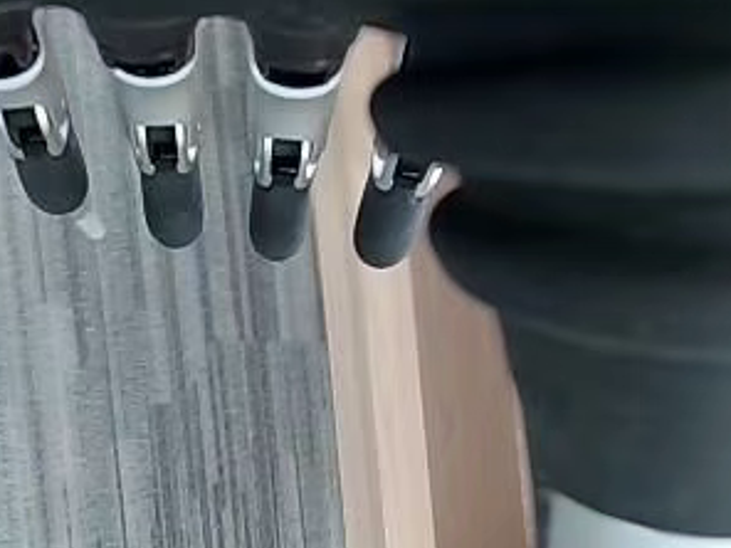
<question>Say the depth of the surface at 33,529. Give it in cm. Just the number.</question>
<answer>62.8</answer>
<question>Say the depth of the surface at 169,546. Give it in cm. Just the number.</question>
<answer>73.9</answer>
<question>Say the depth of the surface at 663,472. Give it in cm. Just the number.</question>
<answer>6.6</answer>
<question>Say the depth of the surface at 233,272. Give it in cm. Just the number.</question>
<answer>88.8</answer>
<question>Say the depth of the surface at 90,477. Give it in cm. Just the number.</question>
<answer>68.4</answer>
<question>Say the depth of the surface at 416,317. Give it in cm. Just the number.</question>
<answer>103.2</answer>
